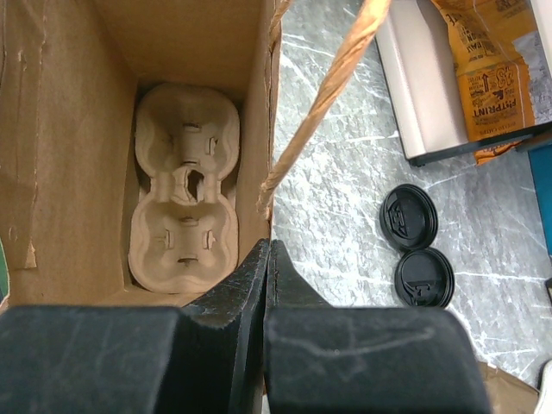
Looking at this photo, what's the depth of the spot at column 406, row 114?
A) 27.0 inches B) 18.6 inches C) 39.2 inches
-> B
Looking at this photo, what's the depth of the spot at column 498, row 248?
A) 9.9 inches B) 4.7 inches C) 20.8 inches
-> C
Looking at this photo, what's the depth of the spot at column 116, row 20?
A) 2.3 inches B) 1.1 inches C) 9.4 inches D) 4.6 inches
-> C
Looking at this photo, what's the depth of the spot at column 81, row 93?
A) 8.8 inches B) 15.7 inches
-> A
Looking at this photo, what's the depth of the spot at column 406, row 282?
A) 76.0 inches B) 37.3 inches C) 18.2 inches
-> C
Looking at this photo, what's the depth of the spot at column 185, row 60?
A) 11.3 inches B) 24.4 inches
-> A
